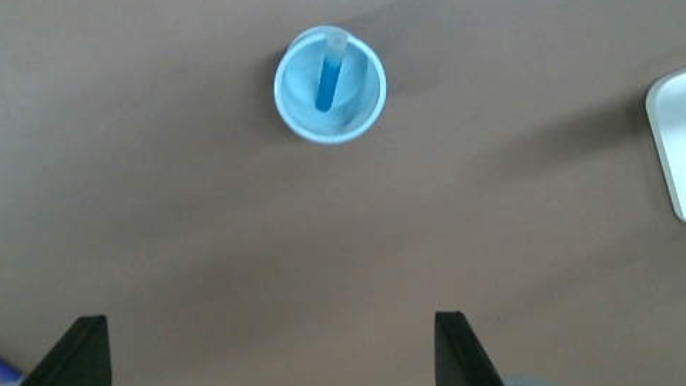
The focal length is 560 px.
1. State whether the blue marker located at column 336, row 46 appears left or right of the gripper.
right
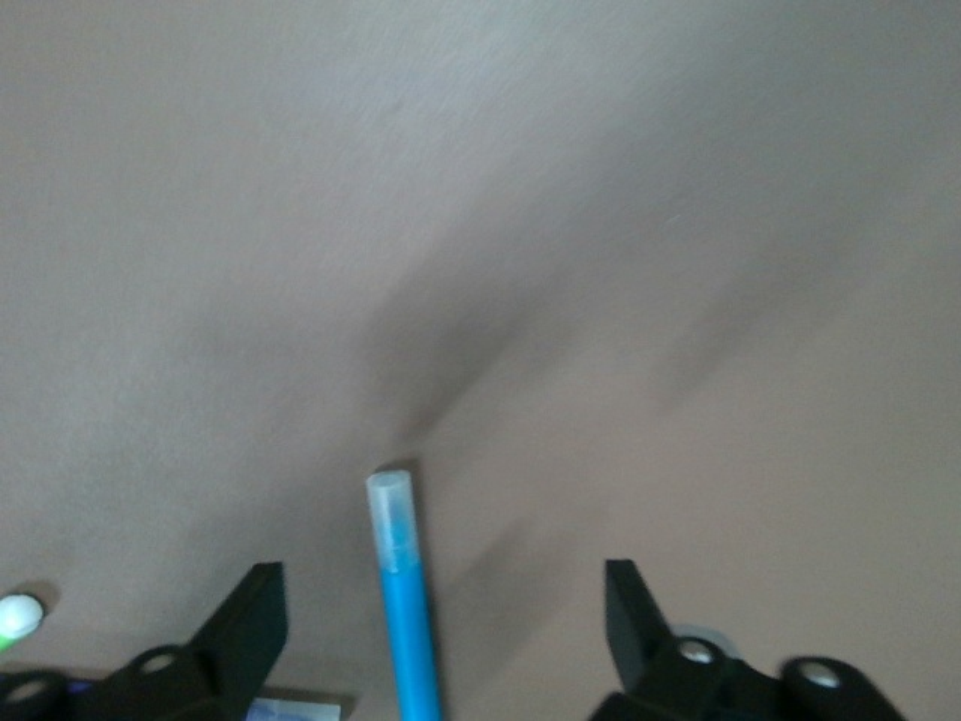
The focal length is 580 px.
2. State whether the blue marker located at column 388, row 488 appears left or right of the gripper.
left
